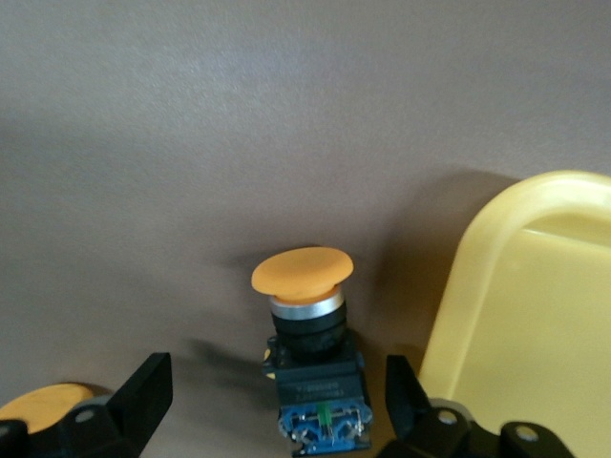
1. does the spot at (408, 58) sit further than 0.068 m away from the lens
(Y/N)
Y.
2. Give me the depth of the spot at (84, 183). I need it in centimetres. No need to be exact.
Around 16 cm.
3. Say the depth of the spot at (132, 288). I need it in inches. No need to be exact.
Around 6 in.
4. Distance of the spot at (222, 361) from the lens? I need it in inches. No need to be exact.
Around 7 in.
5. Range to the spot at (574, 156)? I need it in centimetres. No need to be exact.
Around 15 cm.
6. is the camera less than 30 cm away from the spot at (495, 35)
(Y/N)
Y.
